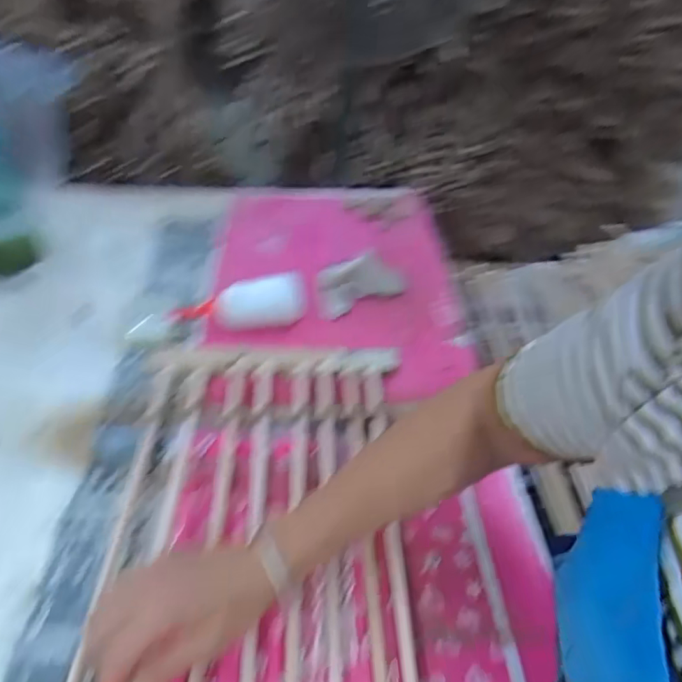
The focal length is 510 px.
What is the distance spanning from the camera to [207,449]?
0.529 metres

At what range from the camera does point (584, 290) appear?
113.7 cm

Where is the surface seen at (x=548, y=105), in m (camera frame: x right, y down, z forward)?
(0.565, -0.642, 1.390)

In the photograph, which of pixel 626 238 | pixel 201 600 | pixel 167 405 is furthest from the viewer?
pixel 626 238

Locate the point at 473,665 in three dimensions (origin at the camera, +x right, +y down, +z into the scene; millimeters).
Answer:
(102, 251, 394)

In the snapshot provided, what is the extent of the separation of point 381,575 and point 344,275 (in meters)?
0.413

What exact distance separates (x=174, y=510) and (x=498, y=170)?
137.7cm

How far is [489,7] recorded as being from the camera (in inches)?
48.08

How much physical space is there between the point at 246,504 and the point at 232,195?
607 millimetres

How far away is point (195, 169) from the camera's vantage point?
181.5cm

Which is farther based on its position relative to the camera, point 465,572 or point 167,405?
point 167,405

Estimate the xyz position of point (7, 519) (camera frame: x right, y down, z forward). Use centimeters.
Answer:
(-30.5, 16.3, 46.7)

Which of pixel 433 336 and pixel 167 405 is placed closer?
pixel 167 405

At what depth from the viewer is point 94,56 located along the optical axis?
3.660 feet

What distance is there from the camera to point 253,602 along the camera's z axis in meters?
0.357

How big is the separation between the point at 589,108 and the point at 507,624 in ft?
4.733

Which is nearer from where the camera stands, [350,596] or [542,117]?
[350,596]

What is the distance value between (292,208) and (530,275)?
59.7 cm

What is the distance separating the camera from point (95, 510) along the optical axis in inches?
18.79

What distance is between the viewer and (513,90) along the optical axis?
135.8 cm

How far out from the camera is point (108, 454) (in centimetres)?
52.2

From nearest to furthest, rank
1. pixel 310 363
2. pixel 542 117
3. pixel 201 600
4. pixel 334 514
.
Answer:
pixel 201 600 < pixel 334 514 < pixel 310 363 < pixel 542 117

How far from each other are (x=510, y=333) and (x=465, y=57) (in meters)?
0.709
